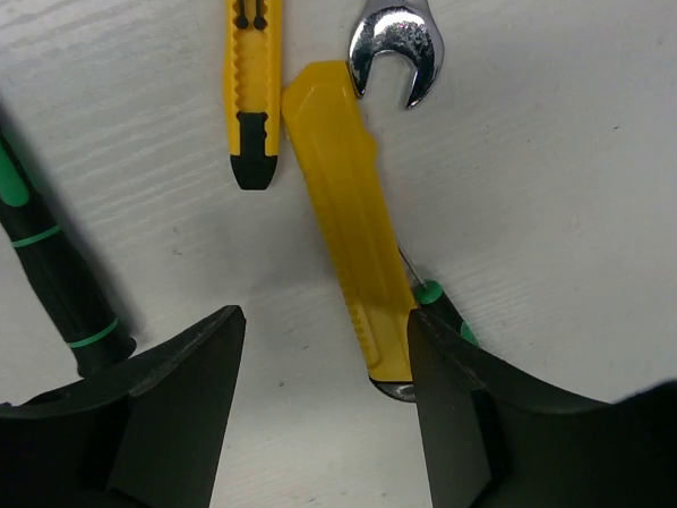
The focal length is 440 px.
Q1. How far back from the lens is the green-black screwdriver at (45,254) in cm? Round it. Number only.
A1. 13

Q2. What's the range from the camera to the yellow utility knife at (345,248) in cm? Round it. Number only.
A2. 14

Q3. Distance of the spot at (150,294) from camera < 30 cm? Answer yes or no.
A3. Yes

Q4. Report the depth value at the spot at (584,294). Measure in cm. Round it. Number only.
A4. 18

